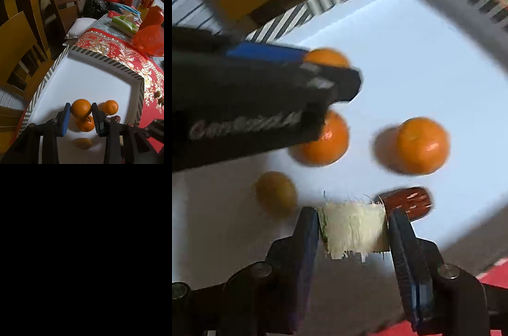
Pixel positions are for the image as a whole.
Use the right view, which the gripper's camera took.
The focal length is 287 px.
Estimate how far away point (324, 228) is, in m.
0.11
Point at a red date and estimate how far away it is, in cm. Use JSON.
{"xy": [409, 200], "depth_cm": 14.7}
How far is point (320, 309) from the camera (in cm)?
14.6
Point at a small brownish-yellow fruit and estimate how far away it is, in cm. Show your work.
Location: (276, 189)
Edges: (266, 171), (287, 217)
Apparent span = √((287 − 266)² + (217 − 171)²) = 51 px
Actual span ≈ 3.1 cm
Depth = focal length × actual span / apparent span = 287 × 3.1 / 51 = 17.4 cm
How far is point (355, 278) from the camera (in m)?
0.15
